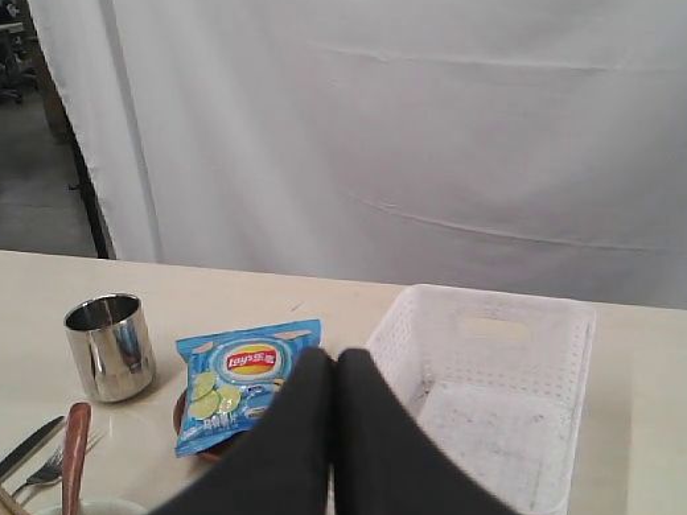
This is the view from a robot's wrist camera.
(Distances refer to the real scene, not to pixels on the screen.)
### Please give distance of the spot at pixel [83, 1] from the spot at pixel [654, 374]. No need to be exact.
I'd say 106 cm.

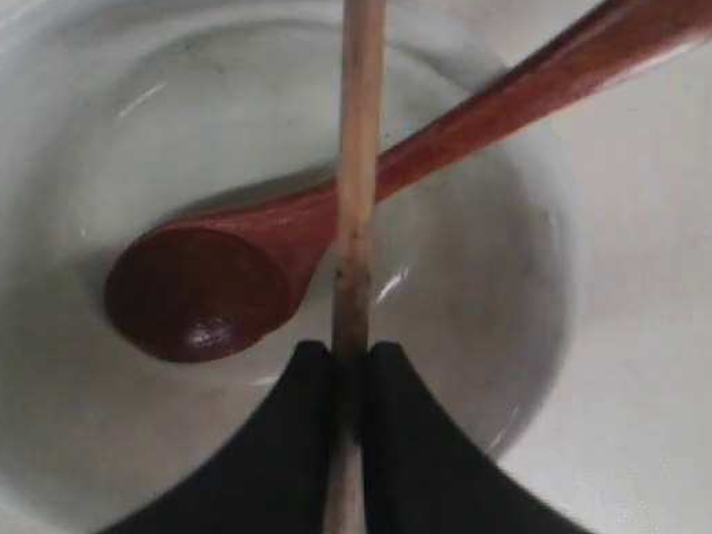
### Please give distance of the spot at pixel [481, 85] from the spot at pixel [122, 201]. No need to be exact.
I'd say 9 cm.

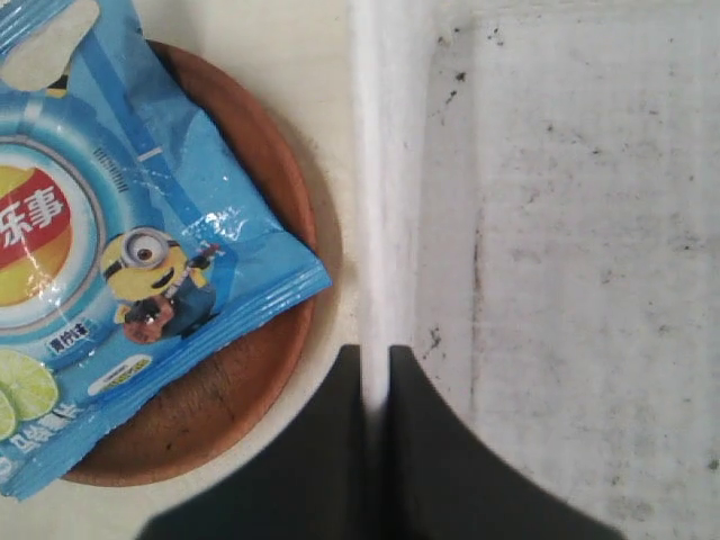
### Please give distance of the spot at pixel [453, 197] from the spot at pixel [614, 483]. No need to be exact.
I'd say 10 cm.

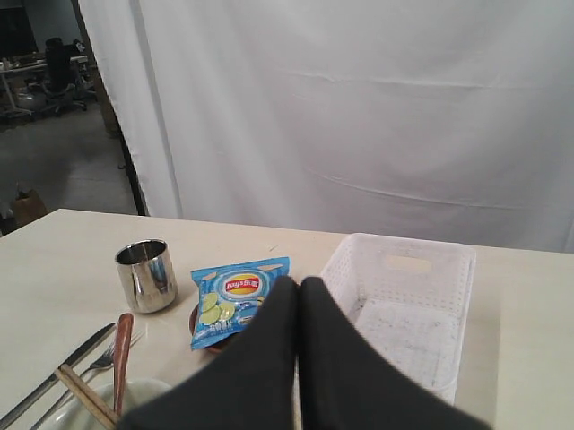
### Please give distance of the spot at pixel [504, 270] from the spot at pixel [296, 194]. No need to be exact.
I'd say 70 cm.

